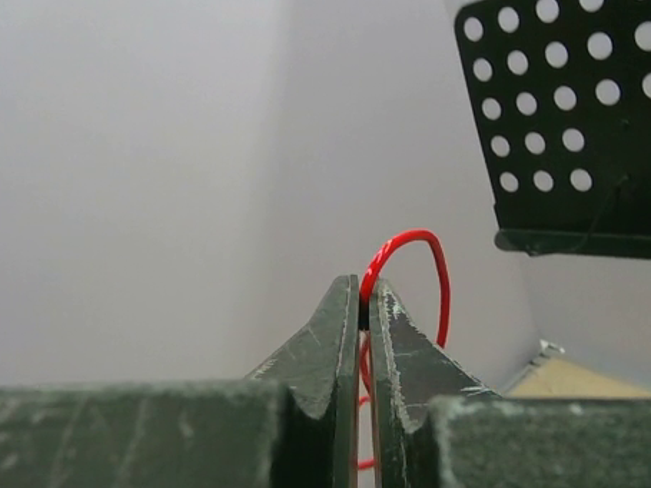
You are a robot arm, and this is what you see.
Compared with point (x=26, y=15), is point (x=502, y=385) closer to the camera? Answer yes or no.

no

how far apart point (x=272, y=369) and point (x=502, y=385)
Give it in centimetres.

112.5 cm

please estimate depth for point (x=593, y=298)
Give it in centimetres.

97.5 cm

